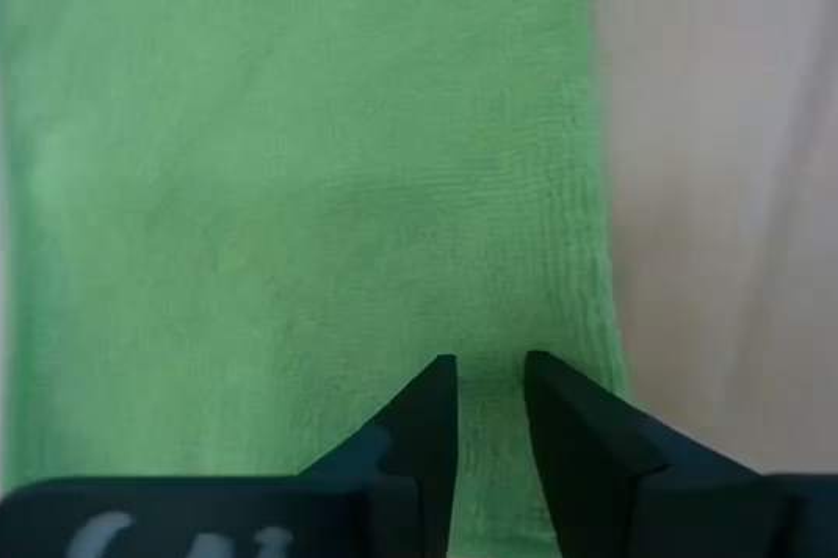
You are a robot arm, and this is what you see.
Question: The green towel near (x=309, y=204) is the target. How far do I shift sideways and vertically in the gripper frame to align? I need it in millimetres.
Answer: left 42 millimetres, then up 33 millimetres

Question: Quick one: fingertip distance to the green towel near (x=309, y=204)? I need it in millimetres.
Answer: approximately 58 millimetres

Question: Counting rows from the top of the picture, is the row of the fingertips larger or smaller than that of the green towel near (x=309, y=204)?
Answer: larger

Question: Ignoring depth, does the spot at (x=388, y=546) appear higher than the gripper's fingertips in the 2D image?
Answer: no

